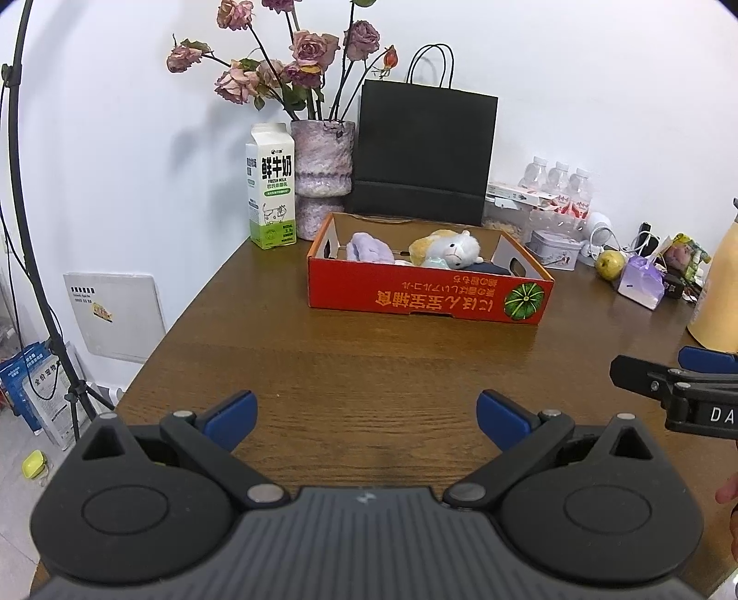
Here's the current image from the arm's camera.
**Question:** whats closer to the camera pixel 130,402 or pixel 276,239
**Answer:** pixel 130,402

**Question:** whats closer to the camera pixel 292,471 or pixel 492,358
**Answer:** pixel 292,471

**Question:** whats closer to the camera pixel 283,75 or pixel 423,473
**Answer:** pixel 423,473

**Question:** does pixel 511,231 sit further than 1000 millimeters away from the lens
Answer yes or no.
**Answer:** no

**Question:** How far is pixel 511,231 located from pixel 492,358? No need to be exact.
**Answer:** 392 millimeters

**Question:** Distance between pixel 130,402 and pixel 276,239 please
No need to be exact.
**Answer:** 425 millimeters

